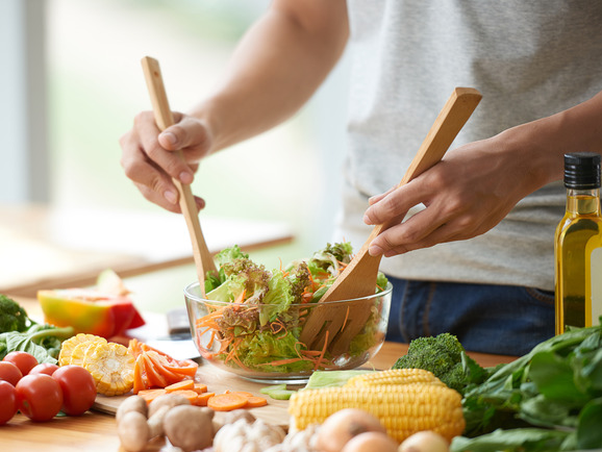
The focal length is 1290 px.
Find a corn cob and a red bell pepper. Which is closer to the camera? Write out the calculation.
Corn cob: at (386, 403), depth ≈ 108.4 cm
Red bell pepper: at (90, 310), depth ≈ 149.1 cm
Depths: 108.4 < 149.1
Closer to the camera: corn cob
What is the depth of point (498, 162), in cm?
124.4
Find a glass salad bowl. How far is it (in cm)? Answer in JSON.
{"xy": [279, 336], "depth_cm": 127.4}
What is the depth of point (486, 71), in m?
1.492
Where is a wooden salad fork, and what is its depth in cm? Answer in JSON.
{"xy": [365, 265], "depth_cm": 128.2}
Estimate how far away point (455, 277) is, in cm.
154.5
